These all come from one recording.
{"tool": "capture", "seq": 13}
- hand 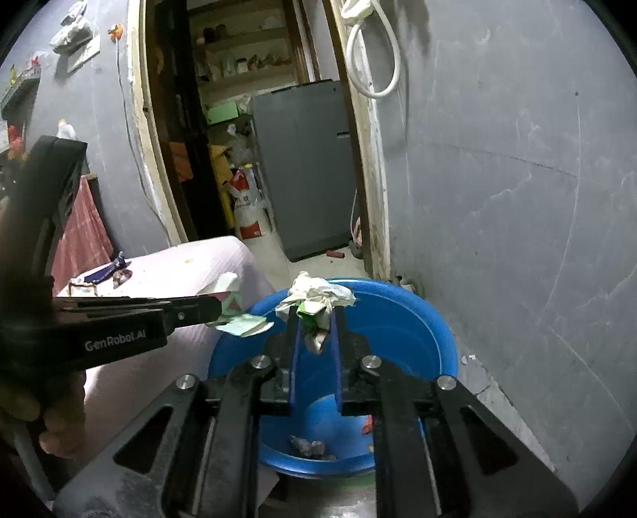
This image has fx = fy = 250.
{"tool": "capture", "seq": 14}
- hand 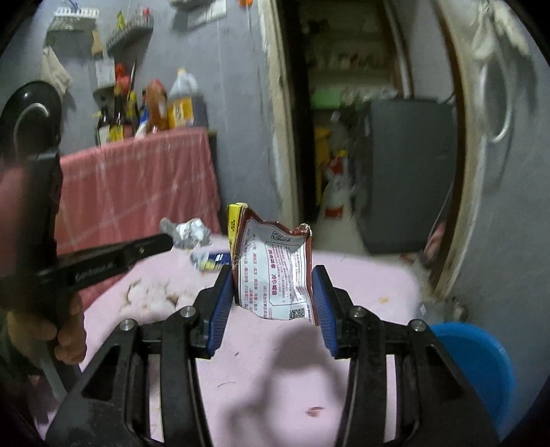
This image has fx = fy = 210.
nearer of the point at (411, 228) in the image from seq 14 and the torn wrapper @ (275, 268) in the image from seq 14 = torn wrapper @ (275, 268) in the image from seq 14
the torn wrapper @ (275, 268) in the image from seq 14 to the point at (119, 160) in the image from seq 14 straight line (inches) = 15.6
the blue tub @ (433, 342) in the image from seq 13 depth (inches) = 9.2
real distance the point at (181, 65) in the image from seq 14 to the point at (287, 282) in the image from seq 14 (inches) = 33.6
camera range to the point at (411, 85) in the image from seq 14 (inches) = 44.9
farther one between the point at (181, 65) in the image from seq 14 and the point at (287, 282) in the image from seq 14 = point at (181, 65) in the image from seq 14
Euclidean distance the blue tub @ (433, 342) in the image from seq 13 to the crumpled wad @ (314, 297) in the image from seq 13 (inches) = 7.1
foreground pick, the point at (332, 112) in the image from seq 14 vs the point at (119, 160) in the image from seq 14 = point at (119, 160) in the image from seq 14
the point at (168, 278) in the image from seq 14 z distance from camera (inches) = 12.0
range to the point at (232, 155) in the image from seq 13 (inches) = 60.9
